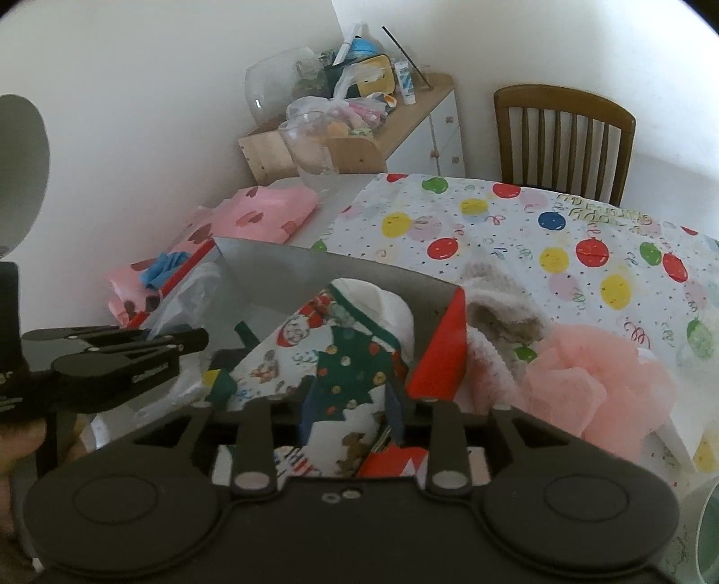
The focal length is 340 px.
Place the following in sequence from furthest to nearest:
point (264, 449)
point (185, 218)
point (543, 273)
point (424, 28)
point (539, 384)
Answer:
point (424, 28) > point (185, 218) > point (543, 273) > point (539, 384) > point (264, 449)

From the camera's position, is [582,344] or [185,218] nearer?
[582,344]

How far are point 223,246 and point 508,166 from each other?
96.3 cm

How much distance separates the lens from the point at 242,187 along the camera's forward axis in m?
0.707

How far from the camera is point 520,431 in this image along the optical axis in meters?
0.081

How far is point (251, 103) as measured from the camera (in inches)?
22.24

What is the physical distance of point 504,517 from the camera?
47 mm

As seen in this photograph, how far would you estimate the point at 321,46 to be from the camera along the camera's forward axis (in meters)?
0.786

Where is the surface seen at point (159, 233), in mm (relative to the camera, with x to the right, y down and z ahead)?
(-376, -141, 561)

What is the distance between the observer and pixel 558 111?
720mm

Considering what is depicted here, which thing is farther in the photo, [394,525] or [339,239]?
[339,239]

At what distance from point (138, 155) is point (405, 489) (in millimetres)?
659

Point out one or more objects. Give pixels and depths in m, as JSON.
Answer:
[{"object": "balloon-patterned worktop", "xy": [516, 233], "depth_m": 0.367}]

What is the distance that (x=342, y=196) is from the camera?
515mm

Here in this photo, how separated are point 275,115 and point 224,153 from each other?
0.458ft

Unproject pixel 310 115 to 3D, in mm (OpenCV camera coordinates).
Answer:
(-72, -314, 485)

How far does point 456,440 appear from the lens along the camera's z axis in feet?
0.255

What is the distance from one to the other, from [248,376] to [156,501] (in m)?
0.174
